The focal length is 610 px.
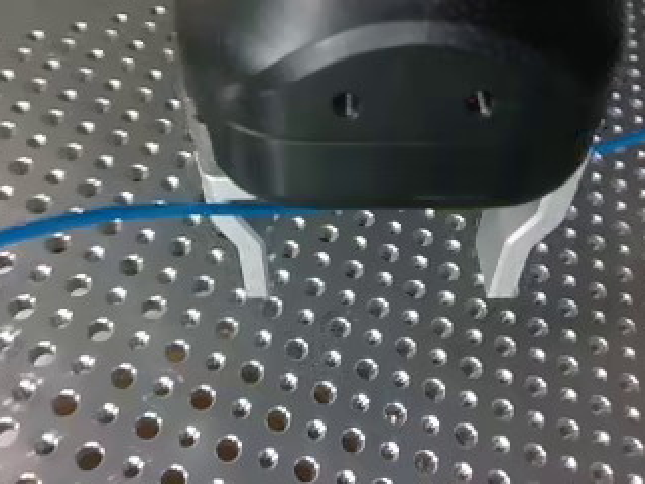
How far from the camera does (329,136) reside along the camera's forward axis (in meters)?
0.08

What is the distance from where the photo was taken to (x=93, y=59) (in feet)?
0.95

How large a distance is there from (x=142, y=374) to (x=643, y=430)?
0.662 feet

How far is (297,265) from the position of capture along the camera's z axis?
0.835 ft

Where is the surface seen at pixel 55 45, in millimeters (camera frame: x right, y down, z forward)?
(-123, -91, 289)

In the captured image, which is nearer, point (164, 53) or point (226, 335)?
point (226, 335)

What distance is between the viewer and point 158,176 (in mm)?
263

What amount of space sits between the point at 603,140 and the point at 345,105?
0.991 feet

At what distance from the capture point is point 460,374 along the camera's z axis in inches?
9.62

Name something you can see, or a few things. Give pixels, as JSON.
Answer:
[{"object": "cable", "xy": [49, 226]}]

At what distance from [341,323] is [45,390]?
0.11 meters

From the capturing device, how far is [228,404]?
218mm

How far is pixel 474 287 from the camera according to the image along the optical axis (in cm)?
26.8

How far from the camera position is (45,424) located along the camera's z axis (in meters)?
0.20

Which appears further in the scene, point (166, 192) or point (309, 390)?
point (166, 192)

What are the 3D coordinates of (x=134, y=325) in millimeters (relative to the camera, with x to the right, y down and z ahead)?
(-69, 31, 226)

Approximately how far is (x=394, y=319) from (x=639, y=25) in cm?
29.6

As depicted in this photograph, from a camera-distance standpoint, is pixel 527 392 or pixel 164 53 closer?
pixel 527 392
